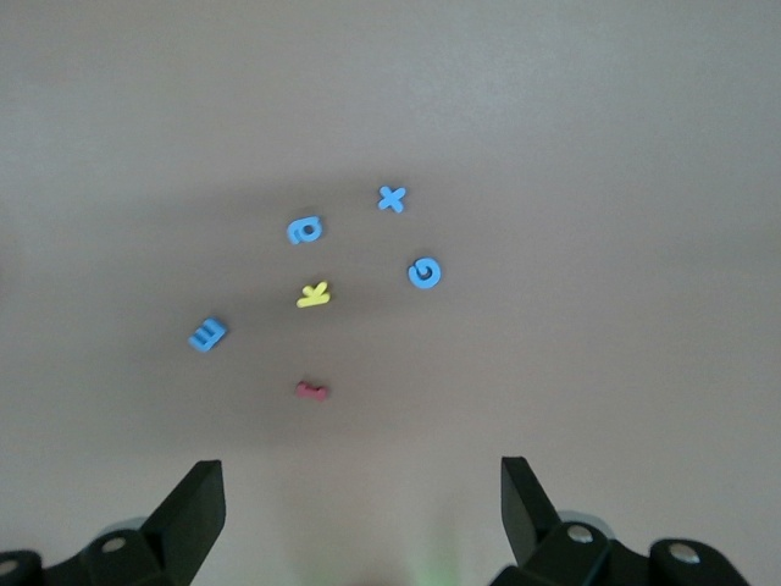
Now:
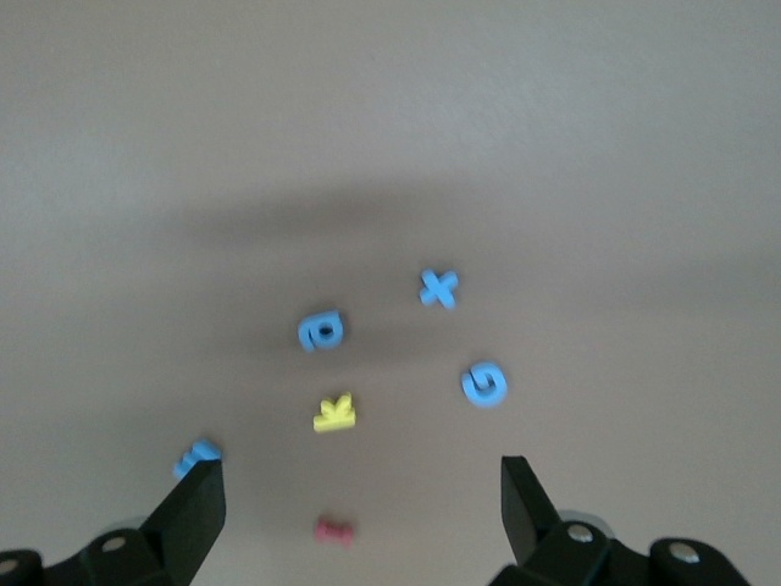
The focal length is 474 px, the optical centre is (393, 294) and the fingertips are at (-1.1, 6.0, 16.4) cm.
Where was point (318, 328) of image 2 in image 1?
[302, 227]
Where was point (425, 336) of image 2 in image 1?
[381, 235]
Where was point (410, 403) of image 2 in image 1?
[369, 286]
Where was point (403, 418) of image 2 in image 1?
[364, 298]
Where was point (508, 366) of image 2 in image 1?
[442, 260]
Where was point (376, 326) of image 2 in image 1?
[345, 226]
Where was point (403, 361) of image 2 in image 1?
[365, 254]
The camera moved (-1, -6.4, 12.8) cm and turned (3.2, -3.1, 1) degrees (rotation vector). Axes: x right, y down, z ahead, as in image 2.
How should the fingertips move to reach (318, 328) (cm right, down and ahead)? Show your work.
Match in image 1: (302, 227)
Lens distortion: small
Without the rotation = (302, 227) rotated by (-3.2, 3.1, -1) degrees = (328, 256)
Shift in y = 256 - 328 = -72 px
Pixels from centre = 256 - 294 = -38 px
Depth = (focal length * move down - pixels from centre * move ahead) / shift = (474 * (-6.4) - (-38) * 12.8) / (-72) = (-3033.6 - (-486.4)) / (-72) = -2547.2 / (-72) = 35.4 cm
Right of the camera = (x - centre x) * depth / focal length = (318 - 393) * 35.4 / 474 = -5.6 cm
Down from the camera = (y - centre y) * depth / focal length = (328 - 294) * 35.4 / 474 = 2.5 cm
Offset = (right, down, depth) - fingertips = (-5.6, 2.5, 35.4) - (-1.1, 6.0, 16.4) = (-4.5, -3.5, 19.0) cm
If I closed now, would that point be between the fingertips? no
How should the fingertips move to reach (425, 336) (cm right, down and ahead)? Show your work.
Match in image 1: (381, 235)
Lens distortion: small
Without the rotation = (381, 235) rotated by (-3.2, 3.1, -1) degrees = (406, 262)
Shift in y = 262 - 336 = -74 px
Pixels from centre = 262 - 294 = -32 px
Depth = (focal length * move down - pixels from centre * move ahead) / shift = (474 * (-6.4) - (-32) * 12.8) / (-74) = (-3033.6 - (-409.6)) / (-74) = -2624 / (-74) = 35.5 cm
Right of the camera = (x - centre x) * depth / focal length = (425 - 393) * 35.5 / 474 = 2.4 cm
Down from the camera = (y - centre y) * depth / focal length = (336 - 294) * 35.5 / 474 = 3.1 cm
Offset = (right, down, depth) - fingertips = (2.4, 3.1, 35.5) - (-1.1, 6.0, 16.4) = (3.5, -2.9, 19.1) cm
If I closed now, would that point be between the fingertips? no
